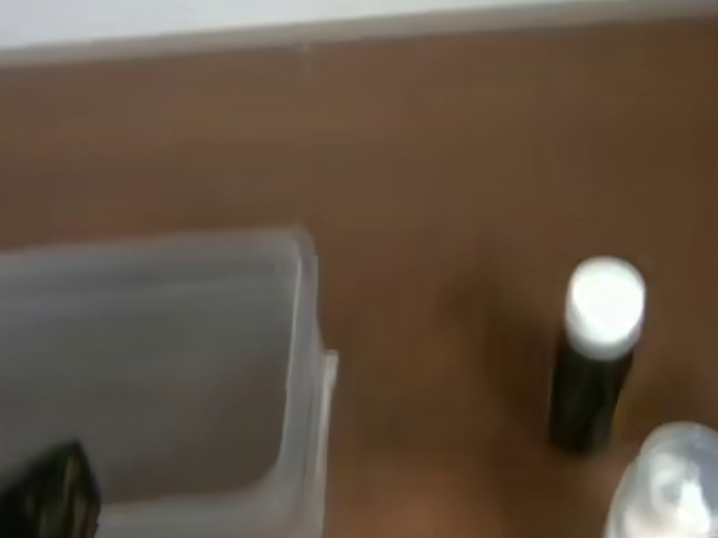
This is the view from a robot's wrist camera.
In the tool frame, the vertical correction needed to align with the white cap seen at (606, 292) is 62 millimeters down.
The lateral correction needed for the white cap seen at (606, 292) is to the right.
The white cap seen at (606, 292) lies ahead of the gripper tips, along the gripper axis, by 159 millimeters.
